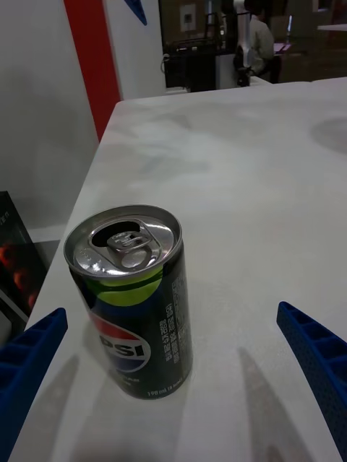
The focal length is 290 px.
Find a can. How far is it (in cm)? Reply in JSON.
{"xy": [131, 276], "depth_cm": 10.6}
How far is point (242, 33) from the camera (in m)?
2.517
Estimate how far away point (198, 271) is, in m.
0.247
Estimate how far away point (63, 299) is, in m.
0.233
